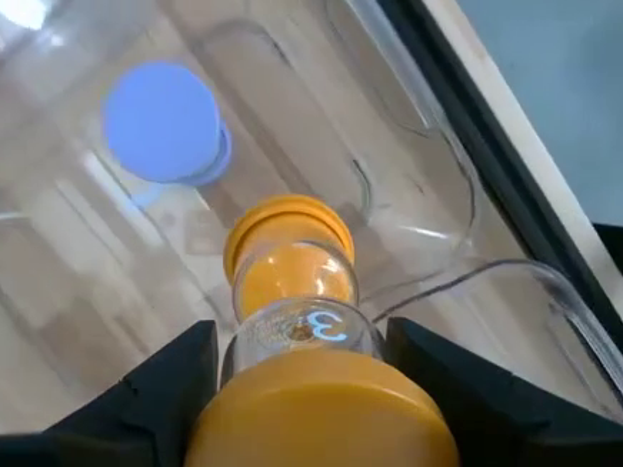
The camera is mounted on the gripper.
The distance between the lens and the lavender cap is 6.7 inches.
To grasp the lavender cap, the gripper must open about 1.8 inches.
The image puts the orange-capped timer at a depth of 4.8 inches.
